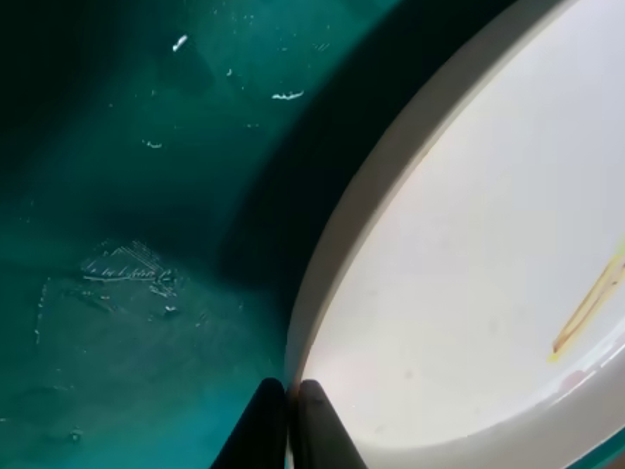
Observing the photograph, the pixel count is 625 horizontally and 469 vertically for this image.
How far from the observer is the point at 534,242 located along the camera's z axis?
128mm

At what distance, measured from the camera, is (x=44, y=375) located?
98mm

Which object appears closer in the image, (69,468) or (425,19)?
(425,19)

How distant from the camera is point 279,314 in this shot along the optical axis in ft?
0.378

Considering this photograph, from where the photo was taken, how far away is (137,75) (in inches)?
2.92

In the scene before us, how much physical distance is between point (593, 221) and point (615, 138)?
25mm

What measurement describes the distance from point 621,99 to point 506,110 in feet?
0.116

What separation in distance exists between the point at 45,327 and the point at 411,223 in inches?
3.27

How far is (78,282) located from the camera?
9.0 cm

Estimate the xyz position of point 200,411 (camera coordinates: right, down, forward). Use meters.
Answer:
(-0.031, 0.049, 0.124)

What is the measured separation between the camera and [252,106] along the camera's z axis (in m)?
0.085

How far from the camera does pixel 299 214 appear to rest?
101 mm

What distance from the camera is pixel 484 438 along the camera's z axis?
16.4cm

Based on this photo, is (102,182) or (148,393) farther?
(148,393)

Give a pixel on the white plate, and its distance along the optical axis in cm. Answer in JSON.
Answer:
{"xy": [499, 266], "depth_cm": 12.7}

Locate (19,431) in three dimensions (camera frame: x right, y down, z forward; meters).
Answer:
(-0.070, 0.047, 0.104)

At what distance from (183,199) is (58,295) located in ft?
0.106

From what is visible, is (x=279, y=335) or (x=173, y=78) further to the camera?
(x=279, y=335)
